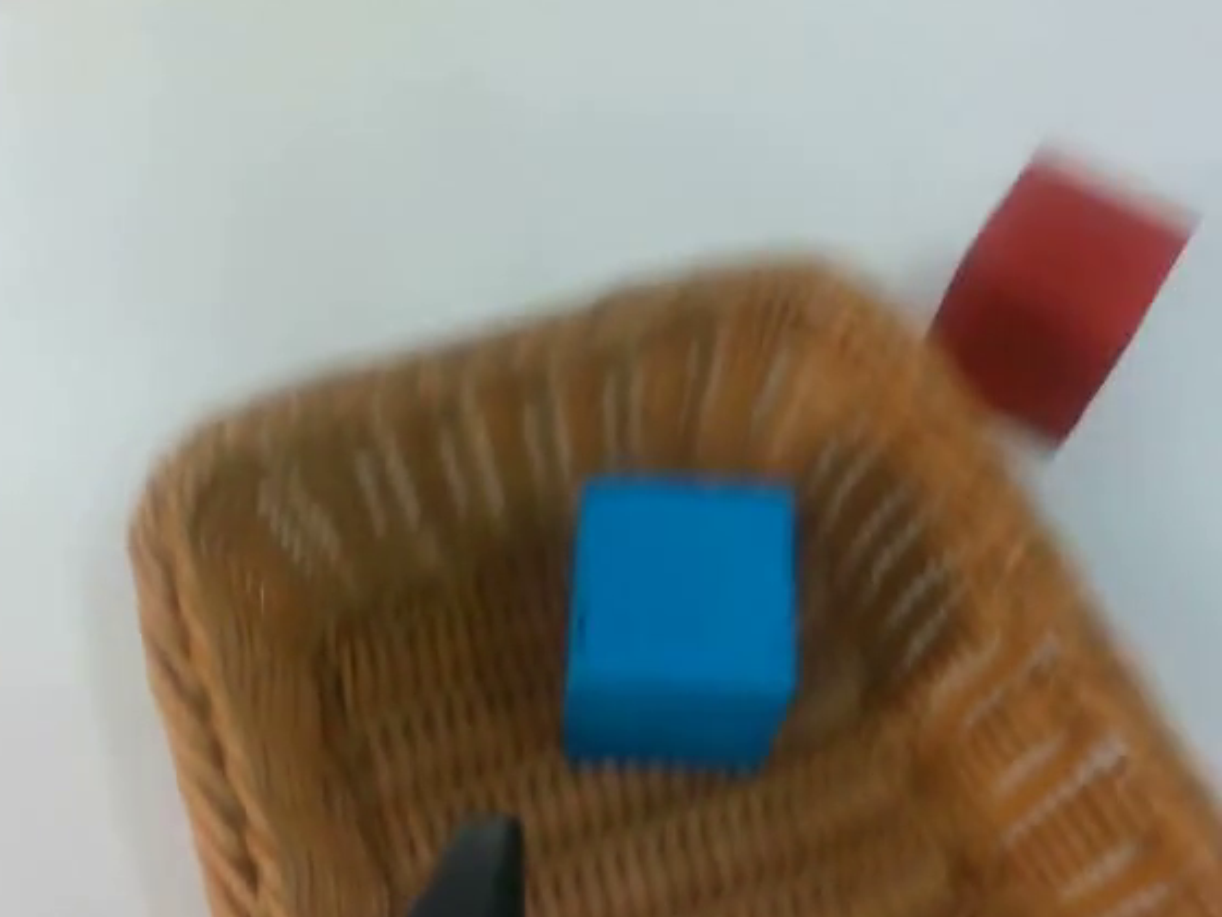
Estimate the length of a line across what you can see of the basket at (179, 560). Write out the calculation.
Real size ≈ 21.0 cm
Edges: (144, 646), (1116, 646)
Size in the image = 1116 - 144 = 972 px
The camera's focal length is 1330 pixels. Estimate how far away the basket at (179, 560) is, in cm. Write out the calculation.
Depth = focal length · real size / size in the image = 1330 · 21.0 / 972 = 28.7 cm
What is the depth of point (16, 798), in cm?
33.5
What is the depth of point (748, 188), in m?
0.441
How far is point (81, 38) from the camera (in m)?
0.466
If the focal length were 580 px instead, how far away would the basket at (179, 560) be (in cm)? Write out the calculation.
Depth = focal length · real size / size in the image = 580 · 21.0 / 972 = 12.5 cm
